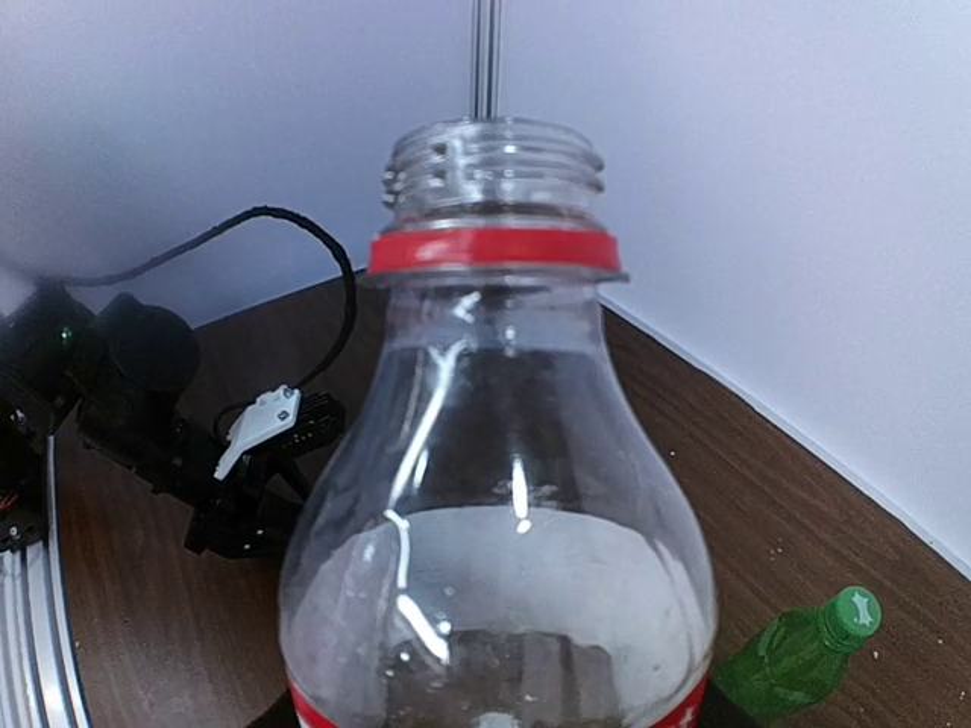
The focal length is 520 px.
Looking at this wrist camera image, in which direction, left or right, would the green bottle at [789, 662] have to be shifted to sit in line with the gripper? left
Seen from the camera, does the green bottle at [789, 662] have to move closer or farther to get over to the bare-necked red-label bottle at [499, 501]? closer
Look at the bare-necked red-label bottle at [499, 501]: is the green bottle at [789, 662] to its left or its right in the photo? right
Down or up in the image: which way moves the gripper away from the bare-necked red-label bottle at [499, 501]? down
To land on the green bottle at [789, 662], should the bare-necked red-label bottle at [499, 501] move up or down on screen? down
